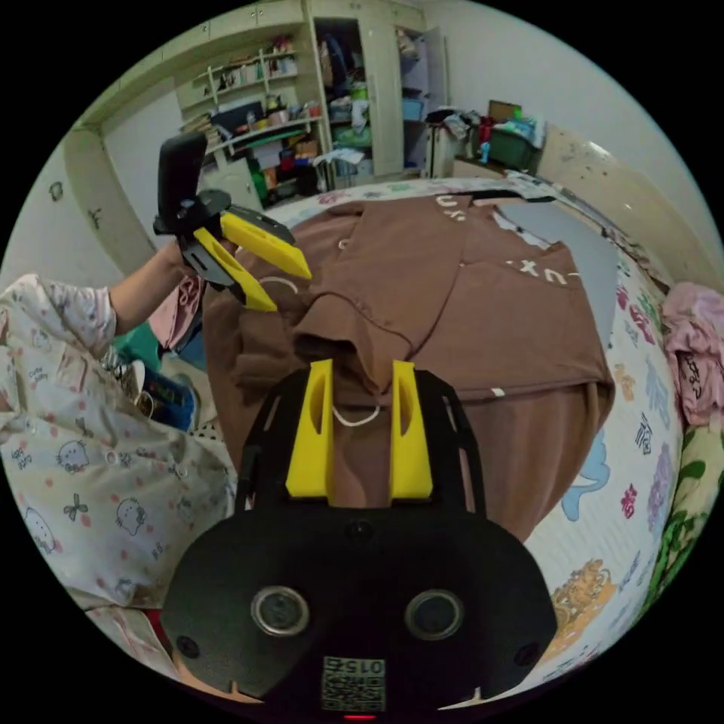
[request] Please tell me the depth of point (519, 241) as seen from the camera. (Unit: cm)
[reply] 39.0 cm
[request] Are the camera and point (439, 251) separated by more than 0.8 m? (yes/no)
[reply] no
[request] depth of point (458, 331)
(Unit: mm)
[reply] 266 mm
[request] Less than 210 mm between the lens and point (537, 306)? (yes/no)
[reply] no
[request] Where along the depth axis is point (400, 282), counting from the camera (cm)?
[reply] 32.2 cm
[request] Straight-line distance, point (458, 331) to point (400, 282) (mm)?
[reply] 123 mm
